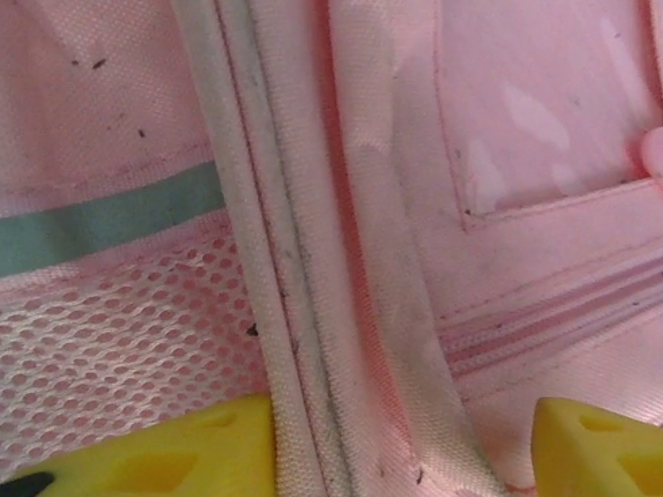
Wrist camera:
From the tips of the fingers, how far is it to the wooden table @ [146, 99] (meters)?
no wooden table in this image
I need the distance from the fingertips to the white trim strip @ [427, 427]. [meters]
0.007
